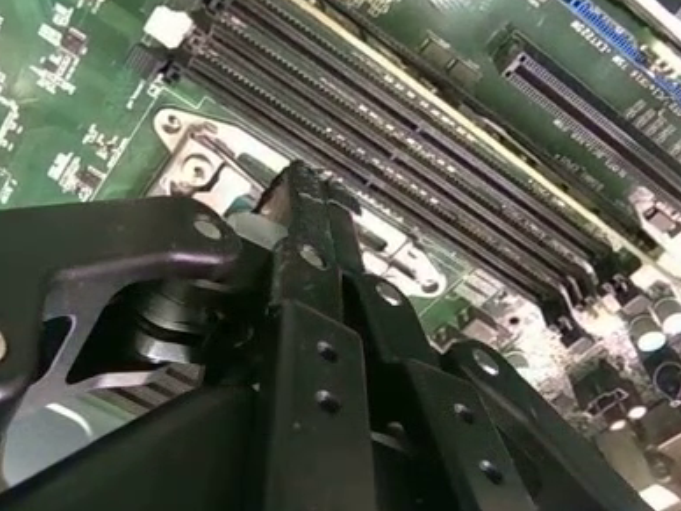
[request] Tell me if the surface at [336, 174] is nearer to the camera than 10 centimetres. Reply YES or NO.
[reply] NO
[request] Tell me if the surface at [327, 79] is nearer to the camera than 30 centimetres. Reply YES or NO.
[reply] YES
[request] Tell me if the surface at [288, 364] is nearer to the camera than 20 centimetres. Reply YES or NO.
[reply] YES
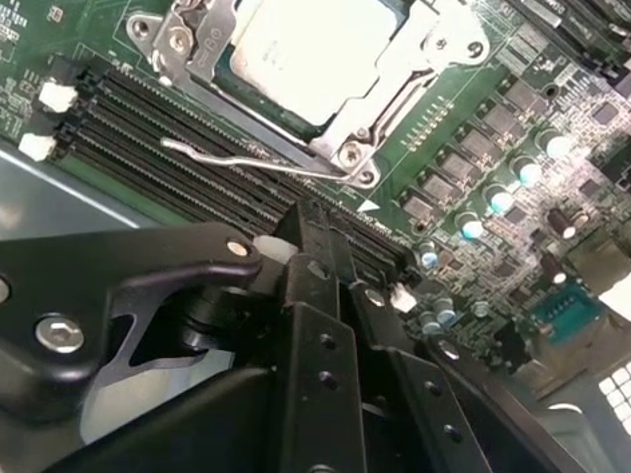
[request] Tell me if the surface at [309, 52] is nearer to the camera than 7 centimetres. Reply YES or NO.
[reply] NO
[request] Tell me if the surface at [584, 111] is nearer to the camera than 40 centimetres. Reply YES or NO.
[reply] YES
[request] Tell me if the surface at [235, 466] is nearer to the camera than 14 centimetres. Reply YES or NO.
[reply] YES
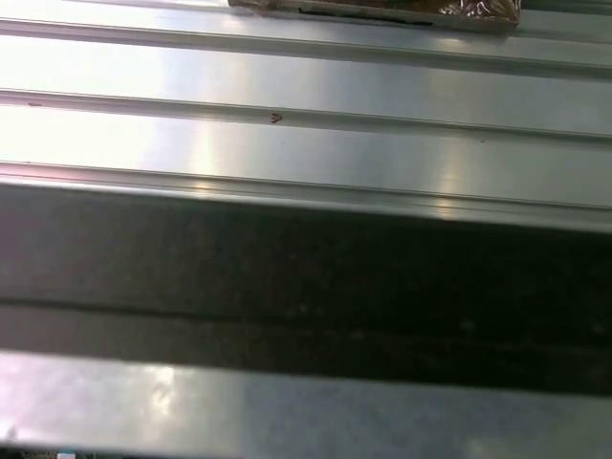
[request] Tell me if the surface at [240, 144] is nearer to the camera than 30 centimetres. Reply YES or NO.
[reply] YES
[request] Tell me if the surface at [538, 104] is nearer to the camera than 30 centimetres. Reply YES or NO.
[reply] YES
[request] Tell me if the surface at [177, 60] is nearer to the camera than 52 centimetres. Reply YES or NO.
[reply] YES
